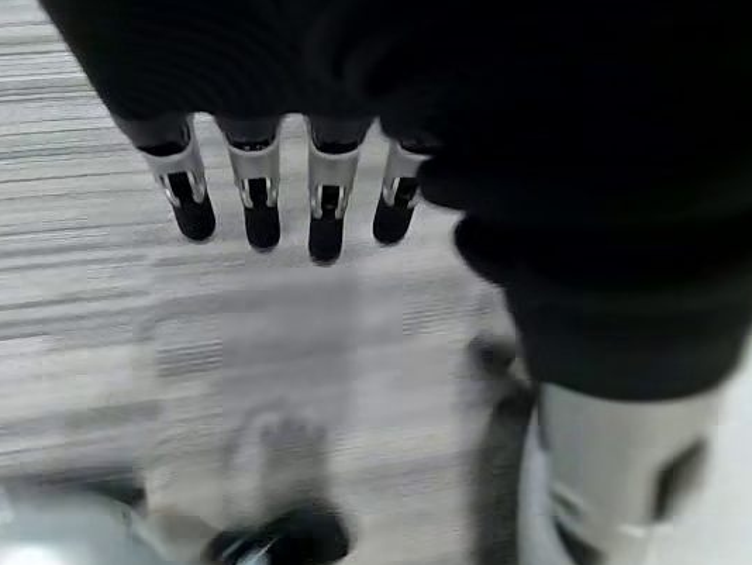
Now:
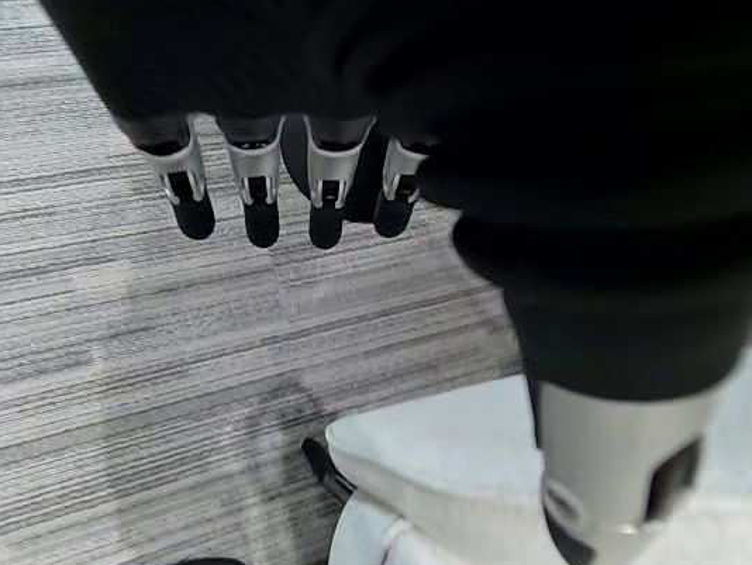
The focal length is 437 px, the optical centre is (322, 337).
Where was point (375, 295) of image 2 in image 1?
hidden
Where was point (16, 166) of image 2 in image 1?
hidden
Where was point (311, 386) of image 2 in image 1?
hidden
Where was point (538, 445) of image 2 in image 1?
on the gripper
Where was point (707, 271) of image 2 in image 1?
on the gripper
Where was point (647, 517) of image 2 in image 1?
on the gripper
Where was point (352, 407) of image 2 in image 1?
hidden
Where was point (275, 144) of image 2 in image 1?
on the gripper
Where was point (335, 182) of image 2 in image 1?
on the gripper
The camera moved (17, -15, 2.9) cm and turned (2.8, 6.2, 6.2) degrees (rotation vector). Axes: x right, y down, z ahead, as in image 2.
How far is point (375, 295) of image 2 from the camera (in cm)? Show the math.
In image 1: hidden, so can't triangulate
Estimated depth ≈ 67.3 cm
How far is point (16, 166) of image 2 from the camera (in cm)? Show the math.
In image 1: hidden, so can't triangulate
Estimated depth ≈ 58.8 cm
